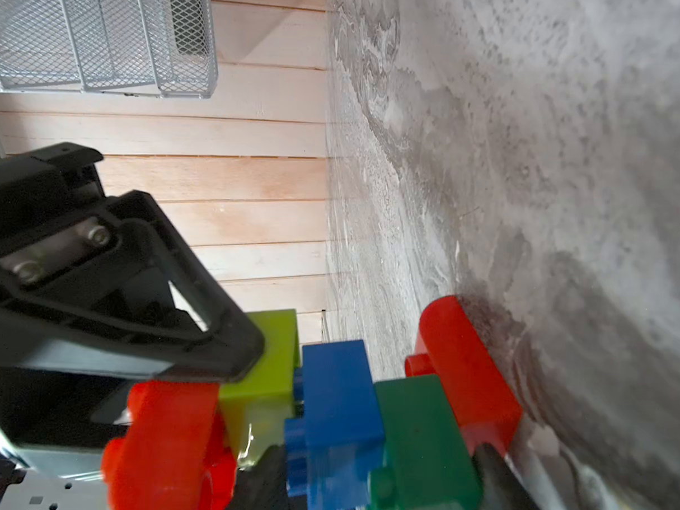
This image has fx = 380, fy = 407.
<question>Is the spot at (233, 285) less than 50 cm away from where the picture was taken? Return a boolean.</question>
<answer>False</answer>
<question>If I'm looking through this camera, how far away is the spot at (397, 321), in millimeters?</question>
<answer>216 mm</answer>
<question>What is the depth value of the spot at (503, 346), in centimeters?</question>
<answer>10.3 cm</answer>
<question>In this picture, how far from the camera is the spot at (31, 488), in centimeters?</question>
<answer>33.9 cm</answer>
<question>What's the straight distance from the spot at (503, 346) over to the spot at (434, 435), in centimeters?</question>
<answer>3.1 cm</answer>
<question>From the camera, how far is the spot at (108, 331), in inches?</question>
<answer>4.2 in</answer>
